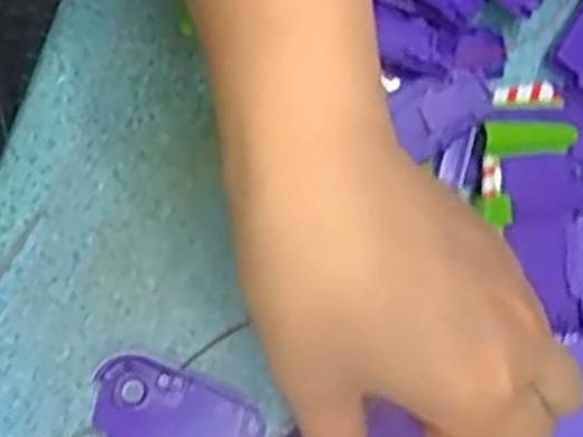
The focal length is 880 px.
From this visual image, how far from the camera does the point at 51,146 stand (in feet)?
1.068

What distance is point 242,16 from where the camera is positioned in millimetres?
231

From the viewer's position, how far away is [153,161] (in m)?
0.329

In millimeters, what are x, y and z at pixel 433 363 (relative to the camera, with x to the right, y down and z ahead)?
(37, 38, 229)

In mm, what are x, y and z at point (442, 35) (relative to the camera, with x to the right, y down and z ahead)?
(54, -66, 322)

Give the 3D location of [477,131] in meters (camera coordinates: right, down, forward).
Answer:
(0.068, -0.032, 0.327)

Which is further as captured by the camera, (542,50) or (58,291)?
(542,50)

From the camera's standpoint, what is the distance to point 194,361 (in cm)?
31.5

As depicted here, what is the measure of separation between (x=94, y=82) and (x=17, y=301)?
88mm

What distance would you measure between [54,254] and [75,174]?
0.031 m

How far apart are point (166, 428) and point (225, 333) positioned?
4.0cm

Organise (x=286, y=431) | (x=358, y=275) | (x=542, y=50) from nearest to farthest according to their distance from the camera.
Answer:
(x=358, y=275), (x=286, y=431), (x=542, y=50)

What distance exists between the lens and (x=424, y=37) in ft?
1.053

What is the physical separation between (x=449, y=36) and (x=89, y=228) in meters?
0.148

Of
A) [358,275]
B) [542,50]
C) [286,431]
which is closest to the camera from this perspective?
[358,275]

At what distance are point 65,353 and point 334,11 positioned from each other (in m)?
0.157

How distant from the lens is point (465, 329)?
23.4 centimetres

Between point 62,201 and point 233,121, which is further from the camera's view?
point 62,201

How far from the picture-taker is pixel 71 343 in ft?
1.020

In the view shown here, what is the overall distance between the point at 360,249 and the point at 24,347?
0.478 ft

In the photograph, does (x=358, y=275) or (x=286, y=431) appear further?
(x=286, y=431)

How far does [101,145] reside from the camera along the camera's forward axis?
328 millimetres

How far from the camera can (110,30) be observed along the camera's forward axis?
33.7 cm
